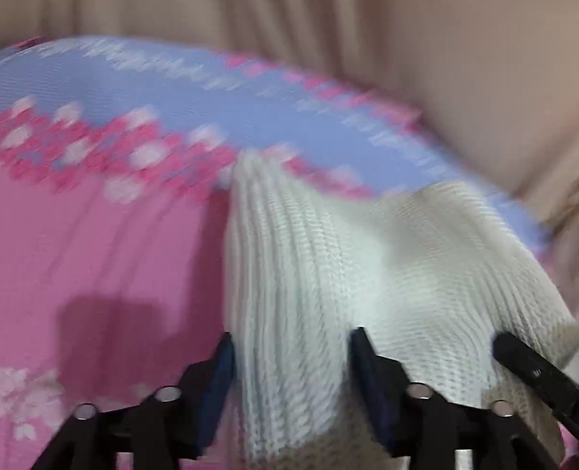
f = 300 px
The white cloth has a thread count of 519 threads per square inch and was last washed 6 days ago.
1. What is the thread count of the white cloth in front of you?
519 threads per square inch
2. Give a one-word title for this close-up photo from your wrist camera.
Fabric
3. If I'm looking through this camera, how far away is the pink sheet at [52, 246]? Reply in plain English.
Somewhere near 16.7 cm.
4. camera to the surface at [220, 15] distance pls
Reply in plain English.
About 36.5 cm.
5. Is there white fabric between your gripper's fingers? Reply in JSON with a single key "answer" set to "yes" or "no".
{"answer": "yes"}
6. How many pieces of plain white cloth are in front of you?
There is one piece of plain white cloth.
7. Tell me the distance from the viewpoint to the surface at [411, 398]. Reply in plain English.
It's 6.7 cm away.
